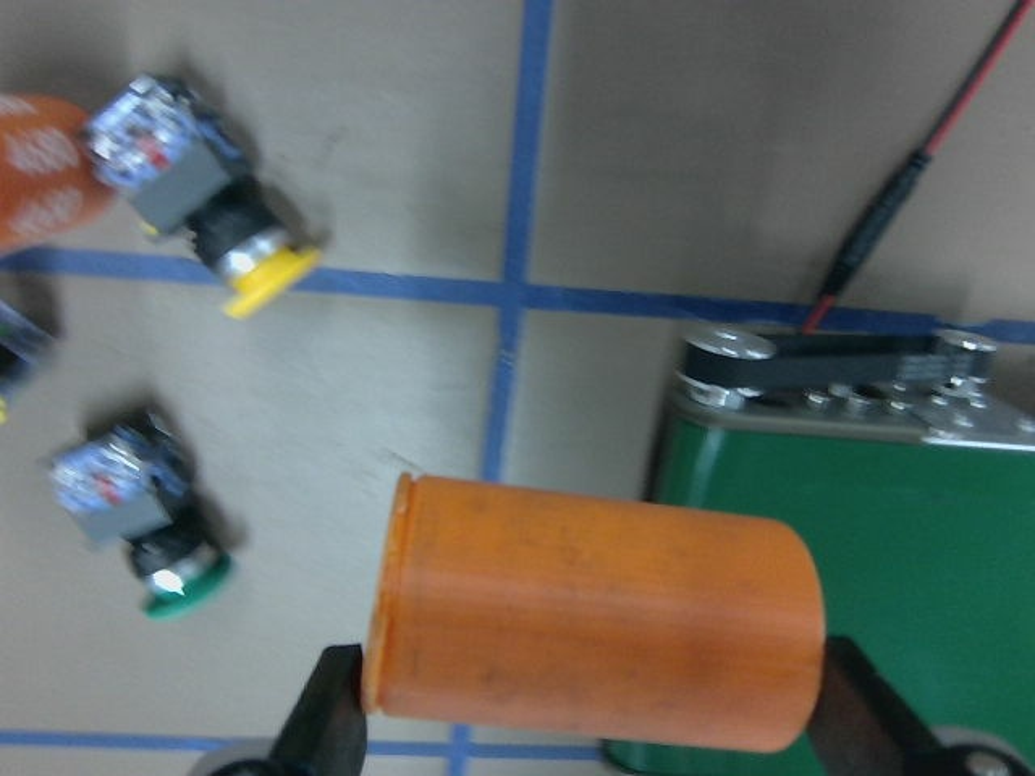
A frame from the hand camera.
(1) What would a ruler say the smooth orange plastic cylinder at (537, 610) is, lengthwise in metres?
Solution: 0.082 m
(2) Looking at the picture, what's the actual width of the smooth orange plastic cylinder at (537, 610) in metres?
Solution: 0.044 m
